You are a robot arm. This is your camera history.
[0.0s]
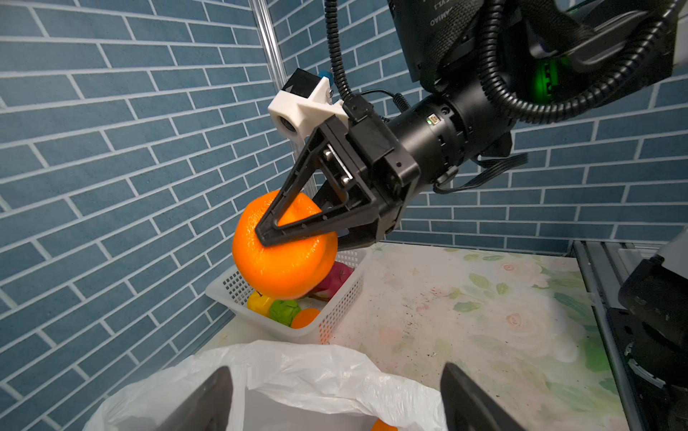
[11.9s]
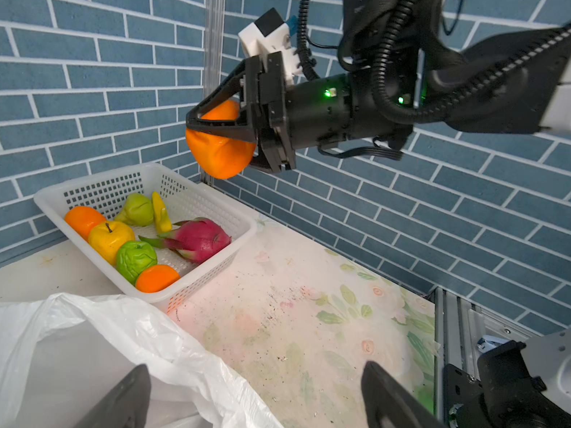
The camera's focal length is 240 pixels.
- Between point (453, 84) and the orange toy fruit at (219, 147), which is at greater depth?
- The orange toy fruit at (219, 147).
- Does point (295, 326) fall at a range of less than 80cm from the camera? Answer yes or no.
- Yes.
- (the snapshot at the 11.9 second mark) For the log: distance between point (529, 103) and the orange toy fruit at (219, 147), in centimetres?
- 21.7cm.
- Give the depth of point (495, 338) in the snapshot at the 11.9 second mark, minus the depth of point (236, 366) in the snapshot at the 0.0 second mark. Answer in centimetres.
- 28.4cm.
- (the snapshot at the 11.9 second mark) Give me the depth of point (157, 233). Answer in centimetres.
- 49.9cm.
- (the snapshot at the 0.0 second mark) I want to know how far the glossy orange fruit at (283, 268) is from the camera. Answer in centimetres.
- 14.8cm.
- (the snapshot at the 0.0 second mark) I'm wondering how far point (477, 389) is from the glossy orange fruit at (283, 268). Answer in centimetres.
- 10.9cm.
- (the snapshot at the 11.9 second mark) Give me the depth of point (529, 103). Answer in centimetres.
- 16.7cm.
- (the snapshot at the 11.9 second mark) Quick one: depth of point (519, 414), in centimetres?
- 28.1cm.
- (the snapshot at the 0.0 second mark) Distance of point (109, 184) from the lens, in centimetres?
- 45.0cm.
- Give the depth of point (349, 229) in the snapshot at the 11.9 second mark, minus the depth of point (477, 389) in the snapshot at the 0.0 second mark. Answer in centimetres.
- 61.4cm.
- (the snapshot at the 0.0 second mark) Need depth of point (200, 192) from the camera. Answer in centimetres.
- 58.5cm.
